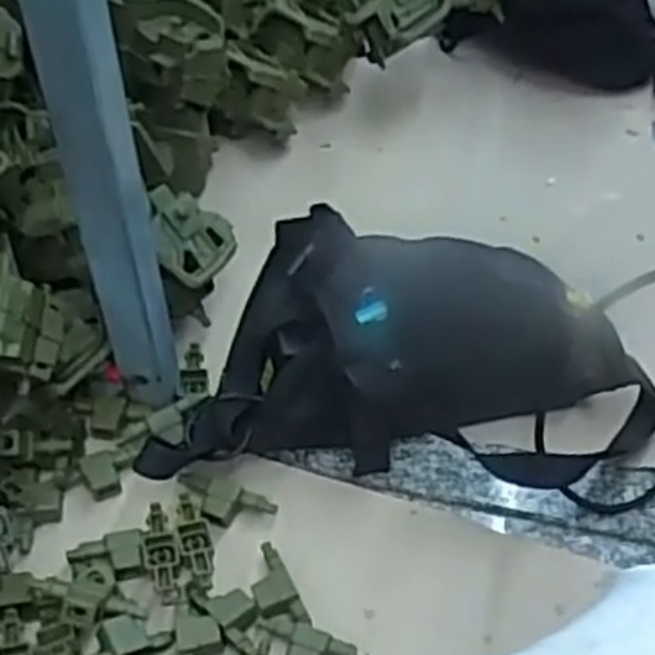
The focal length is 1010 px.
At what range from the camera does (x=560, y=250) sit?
32.79 inches

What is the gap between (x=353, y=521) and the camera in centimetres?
63.3

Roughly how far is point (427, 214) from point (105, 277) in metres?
0.31

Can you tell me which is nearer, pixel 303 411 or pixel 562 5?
pixel 303 411

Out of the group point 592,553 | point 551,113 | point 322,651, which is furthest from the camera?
point 551,113

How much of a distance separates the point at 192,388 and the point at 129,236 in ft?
0.47

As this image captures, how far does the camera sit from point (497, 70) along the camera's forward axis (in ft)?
3.17

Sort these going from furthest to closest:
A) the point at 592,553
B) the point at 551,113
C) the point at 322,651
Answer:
the point at 551,113
the point at 592,553
the point at 322,651

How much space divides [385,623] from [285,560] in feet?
0.24

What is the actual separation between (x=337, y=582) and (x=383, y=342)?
0.16 metres

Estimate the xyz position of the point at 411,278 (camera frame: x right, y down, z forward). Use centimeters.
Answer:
(5.5, -3.0, 66.8)

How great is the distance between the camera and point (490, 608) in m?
0.59

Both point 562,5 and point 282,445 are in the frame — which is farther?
point 562,5

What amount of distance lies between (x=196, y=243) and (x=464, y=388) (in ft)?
0.67

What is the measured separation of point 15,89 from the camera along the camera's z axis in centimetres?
77.6

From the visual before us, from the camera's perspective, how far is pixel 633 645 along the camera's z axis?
0.851 ft

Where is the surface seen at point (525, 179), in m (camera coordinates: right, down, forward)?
(0.170, -0.123, 0.882)

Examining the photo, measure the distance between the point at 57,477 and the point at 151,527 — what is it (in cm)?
7.5

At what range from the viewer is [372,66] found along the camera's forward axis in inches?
37.26

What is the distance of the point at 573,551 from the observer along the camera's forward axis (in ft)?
2.04

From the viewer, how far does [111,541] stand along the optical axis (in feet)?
1.99

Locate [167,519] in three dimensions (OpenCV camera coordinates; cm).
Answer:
(-9.9, 11.9, 61.5)

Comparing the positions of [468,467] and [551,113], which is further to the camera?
[551,113]
